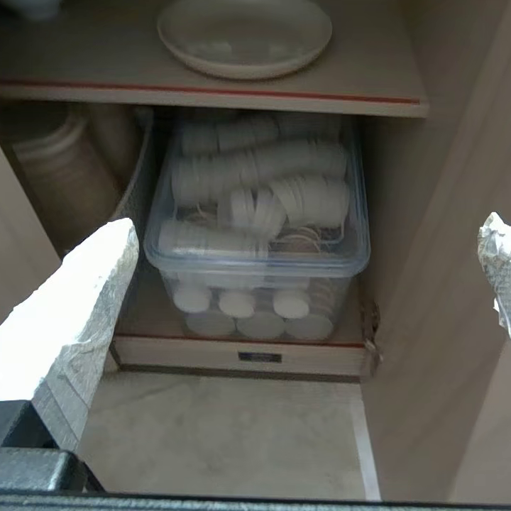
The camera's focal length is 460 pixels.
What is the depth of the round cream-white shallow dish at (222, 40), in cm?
53.6
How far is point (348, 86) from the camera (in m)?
0.503
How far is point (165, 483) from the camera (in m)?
0.712
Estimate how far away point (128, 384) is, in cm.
81.1
